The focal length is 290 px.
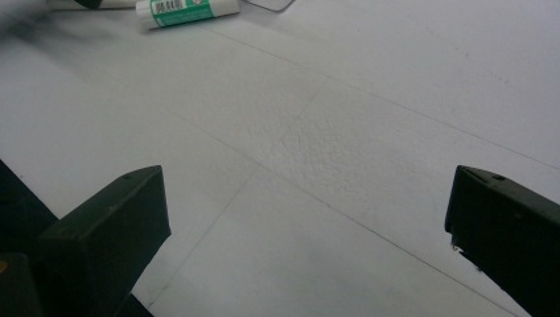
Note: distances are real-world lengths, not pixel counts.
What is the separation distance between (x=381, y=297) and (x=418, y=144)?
0.330ft

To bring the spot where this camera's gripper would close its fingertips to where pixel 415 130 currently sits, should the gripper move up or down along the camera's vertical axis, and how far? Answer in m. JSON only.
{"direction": "up", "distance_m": 0.026}

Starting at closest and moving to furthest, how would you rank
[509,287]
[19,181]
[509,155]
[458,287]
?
[509,287] → [458,287] → [509,155] → [19,181]

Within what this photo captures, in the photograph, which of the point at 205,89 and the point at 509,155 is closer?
the point at 509,155

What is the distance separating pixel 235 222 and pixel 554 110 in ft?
0.737

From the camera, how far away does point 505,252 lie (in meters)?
0.073

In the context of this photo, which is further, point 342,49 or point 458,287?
point 342,49

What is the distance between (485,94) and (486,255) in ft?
0.562

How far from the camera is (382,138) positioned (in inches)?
7.81

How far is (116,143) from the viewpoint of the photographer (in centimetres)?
22.6

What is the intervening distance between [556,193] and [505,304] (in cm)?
7.5

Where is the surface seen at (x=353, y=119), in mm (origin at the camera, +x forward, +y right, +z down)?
(208, 54, -28)

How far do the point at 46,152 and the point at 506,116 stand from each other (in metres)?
0.346

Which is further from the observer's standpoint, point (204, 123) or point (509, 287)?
point (204, 123)

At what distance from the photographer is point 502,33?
0.229 m

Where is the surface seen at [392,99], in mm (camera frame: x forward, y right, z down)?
(212, 84, -43)

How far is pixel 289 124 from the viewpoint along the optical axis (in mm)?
213

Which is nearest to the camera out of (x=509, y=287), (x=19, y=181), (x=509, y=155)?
(x=509, y=287)

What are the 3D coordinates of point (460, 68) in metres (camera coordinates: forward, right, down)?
(0.218, 0.138, -0.069)

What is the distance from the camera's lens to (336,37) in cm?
25.1

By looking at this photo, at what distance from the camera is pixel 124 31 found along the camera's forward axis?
29.5 centimetres

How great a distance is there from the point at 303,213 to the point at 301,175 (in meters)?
0.026

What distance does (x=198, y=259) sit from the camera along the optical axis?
0.573 feet

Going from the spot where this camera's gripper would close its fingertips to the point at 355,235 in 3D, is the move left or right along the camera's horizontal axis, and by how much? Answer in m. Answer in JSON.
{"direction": "right", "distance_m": 0.036}

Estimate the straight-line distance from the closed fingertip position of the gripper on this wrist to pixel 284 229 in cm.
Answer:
7.5

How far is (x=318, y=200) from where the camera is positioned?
183 millimetres

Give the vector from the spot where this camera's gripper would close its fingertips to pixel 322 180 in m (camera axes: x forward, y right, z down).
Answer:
(0.076, 0.020, 0.008)
